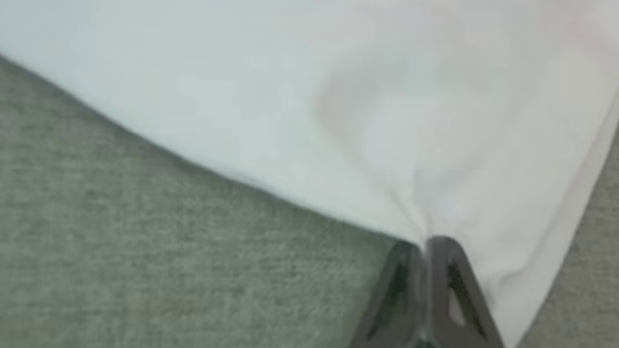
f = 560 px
How far does the camera sit from the white sleeve located at (370, 66)? I need it in centimetres. Return JSON.
=> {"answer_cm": 11.2}
Point (189, 142) and the white sleeve located at (370, 66): distance? I need it in centimetres. Return JSON.
=> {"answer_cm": 3.7}
Determine whether point (20, 285) or point (408, 73) is closer to the camera. Return JSON.
=> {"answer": "point (20, 285)"}
